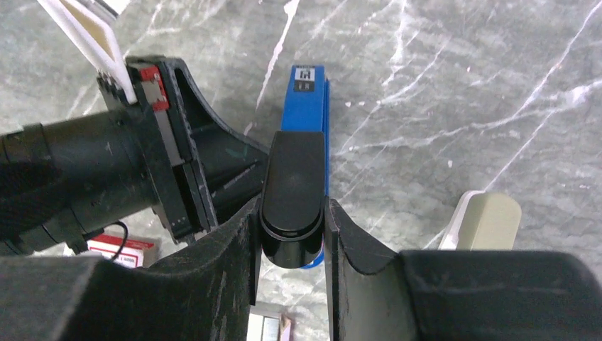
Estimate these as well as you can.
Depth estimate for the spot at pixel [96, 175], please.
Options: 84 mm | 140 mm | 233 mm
140 mm
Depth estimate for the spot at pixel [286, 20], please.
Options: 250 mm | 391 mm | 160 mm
250 mm
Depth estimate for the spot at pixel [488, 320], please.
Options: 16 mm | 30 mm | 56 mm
30 mm
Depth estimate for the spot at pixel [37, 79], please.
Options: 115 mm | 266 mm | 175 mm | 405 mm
266 mm
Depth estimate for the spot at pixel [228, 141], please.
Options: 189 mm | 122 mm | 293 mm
189 mm
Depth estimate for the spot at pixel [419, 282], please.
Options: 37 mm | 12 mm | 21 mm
37 mm
